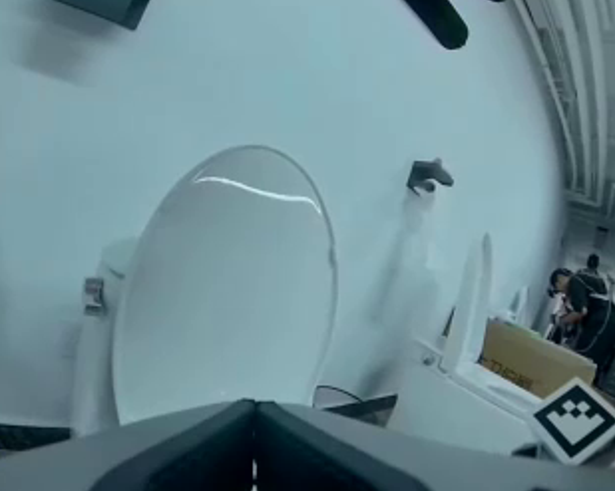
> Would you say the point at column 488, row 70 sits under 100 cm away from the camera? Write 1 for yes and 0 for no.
0
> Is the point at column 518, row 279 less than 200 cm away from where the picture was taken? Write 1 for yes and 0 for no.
0
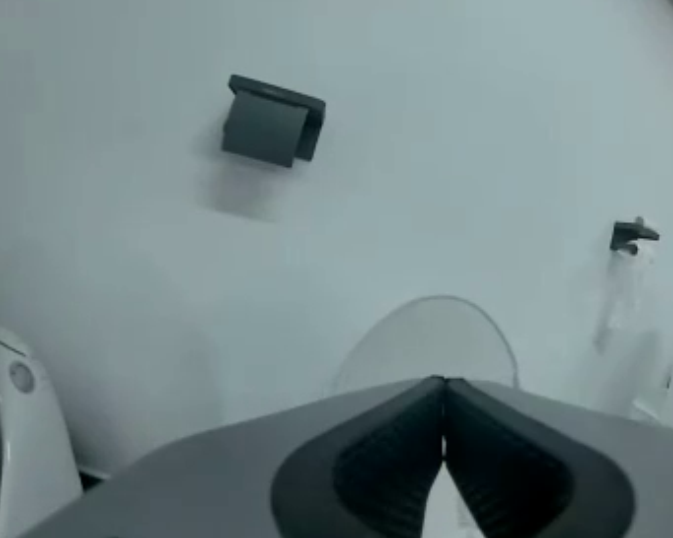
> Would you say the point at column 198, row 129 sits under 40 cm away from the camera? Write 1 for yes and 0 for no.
0
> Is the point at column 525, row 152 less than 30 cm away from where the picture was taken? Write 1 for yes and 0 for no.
0
